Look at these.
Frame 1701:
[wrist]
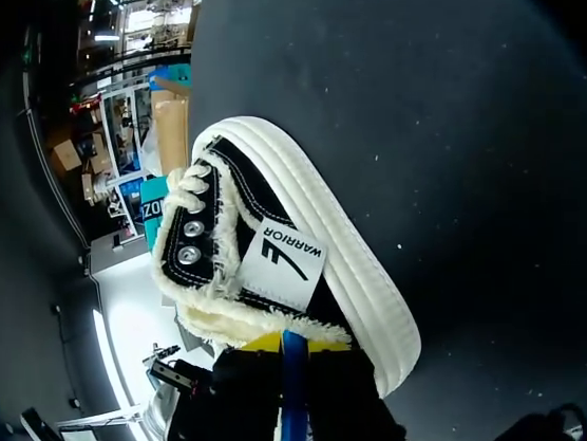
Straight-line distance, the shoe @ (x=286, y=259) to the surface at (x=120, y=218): 167.7 inches.
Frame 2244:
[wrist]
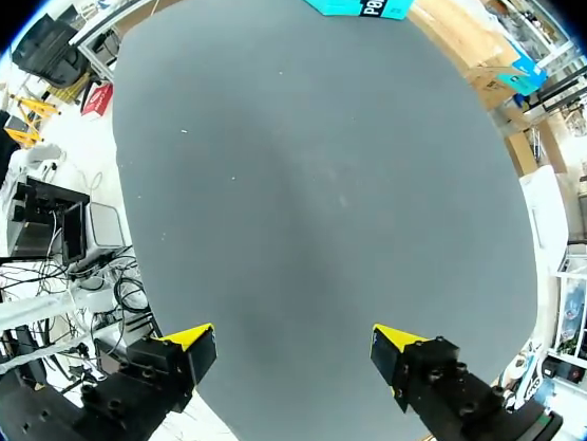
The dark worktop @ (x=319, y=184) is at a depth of 10.0 inches.
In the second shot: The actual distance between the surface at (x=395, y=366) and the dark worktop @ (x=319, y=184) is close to 8.3 inches.
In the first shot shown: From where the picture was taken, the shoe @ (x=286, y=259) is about 4.0 inches away.
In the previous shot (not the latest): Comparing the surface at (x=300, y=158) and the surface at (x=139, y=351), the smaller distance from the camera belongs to the surface at (x=300, y=158).
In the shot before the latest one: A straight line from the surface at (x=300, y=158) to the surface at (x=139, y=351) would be 148.5 inches long.
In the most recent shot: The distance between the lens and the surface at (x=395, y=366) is 2.8 inches.
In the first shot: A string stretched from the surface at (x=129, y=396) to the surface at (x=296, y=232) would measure 151.7 inches.
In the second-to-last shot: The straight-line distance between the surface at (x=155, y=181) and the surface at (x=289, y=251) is 21.0 inches.
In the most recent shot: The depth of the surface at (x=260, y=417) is 8.3 inches.
